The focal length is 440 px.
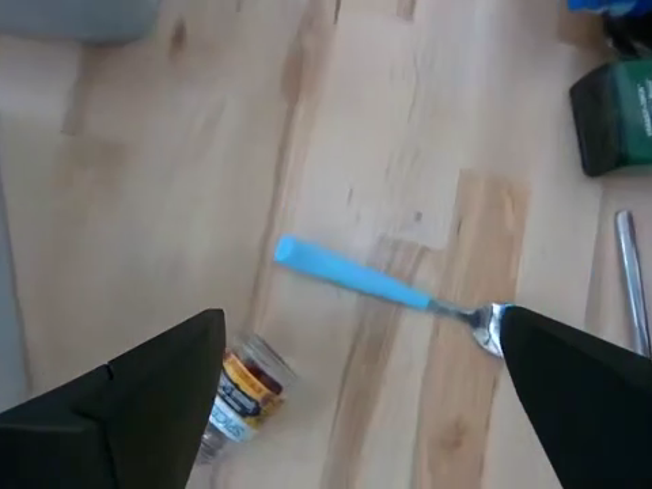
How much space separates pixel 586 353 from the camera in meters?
0.08

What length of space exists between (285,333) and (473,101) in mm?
171

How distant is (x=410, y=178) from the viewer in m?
0.25

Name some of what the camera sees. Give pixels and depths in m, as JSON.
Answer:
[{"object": "blue-handled spoon", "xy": [360, 283], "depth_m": 0.233}, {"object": "yellow label", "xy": [242, 394], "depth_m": 0.191}]

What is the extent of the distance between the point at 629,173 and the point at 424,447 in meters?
0.19

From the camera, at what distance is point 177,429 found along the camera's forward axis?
0.08 meters

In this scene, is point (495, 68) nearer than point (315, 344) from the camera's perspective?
No

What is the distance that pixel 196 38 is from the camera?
246 millimetres

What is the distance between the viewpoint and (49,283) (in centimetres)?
22.6

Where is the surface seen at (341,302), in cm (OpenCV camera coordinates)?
(0.8, 3.1, 23.9)

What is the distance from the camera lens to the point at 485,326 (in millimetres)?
244

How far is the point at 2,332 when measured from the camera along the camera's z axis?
205mm

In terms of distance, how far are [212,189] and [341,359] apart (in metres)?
0.12

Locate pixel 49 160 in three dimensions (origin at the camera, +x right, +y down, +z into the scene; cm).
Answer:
(-14.7, -4.5, 23.2)

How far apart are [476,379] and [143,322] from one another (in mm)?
182

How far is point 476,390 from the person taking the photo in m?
0.24

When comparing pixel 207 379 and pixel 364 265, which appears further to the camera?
pixel 364 265

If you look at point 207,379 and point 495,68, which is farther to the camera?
point 495,68
